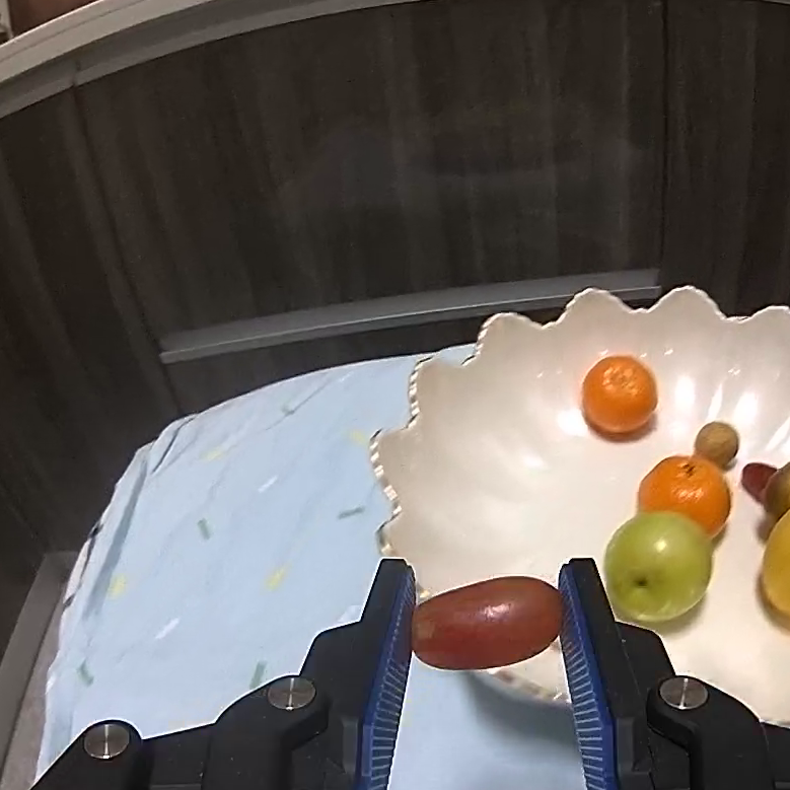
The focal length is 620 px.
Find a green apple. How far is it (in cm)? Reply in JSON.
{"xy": [657, 566], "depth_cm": 24.3}
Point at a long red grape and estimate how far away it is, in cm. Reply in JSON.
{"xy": [488, 624], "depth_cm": 10.9}
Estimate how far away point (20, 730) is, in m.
0.662
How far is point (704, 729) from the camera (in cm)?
6.6
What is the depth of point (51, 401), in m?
0.681
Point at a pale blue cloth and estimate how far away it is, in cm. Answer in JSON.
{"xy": [249, 541], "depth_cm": 32.8}
